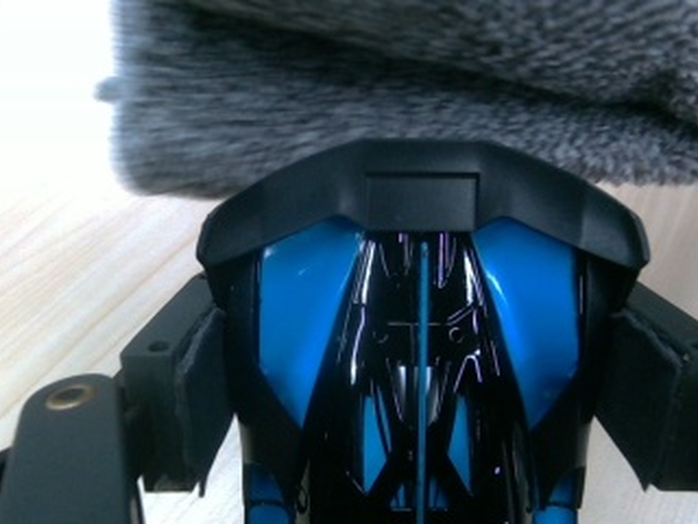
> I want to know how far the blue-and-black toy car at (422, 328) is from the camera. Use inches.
About 3 inches
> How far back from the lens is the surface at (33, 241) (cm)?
About 22 centimeters
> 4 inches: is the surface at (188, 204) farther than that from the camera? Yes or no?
Yes
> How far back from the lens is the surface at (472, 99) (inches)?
About 4 inches
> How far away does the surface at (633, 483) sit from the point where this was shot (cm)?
About 17 centimeters
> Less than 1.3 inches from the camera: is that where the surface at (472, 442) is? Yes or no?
No
